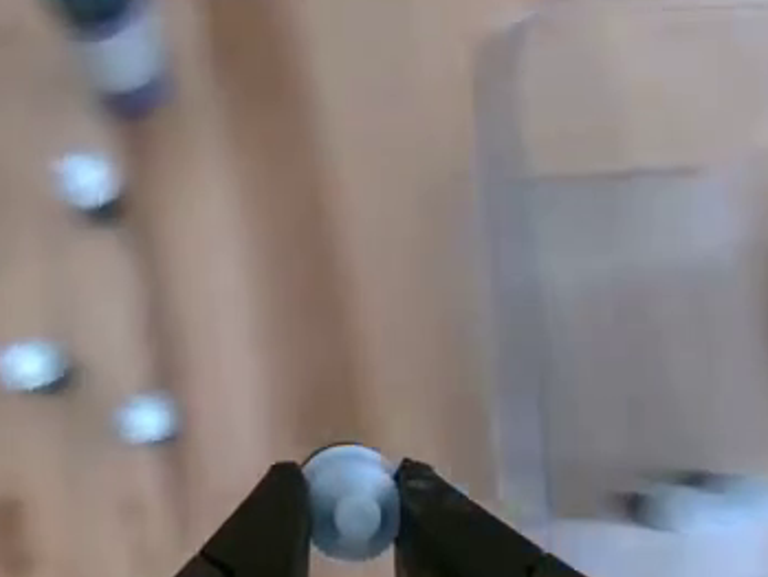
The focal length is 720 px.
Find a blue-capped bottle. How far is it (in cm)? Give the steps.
Position in the image: (102, 25)
Opposite edges: (78, 49), (154, 9)
Apparent span = sqrt((154 - 78)**2 + (49 - 9)**2) = 86 px
True span ~ 3.1 cm
Distance from the camera = focal length * true span / apparent span = 720 * 3.1 / 86 = 26.0 cm
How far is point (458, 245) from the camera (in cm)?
30.0
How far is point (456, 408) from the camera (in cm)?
29.3
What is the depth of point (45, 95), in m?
0.301
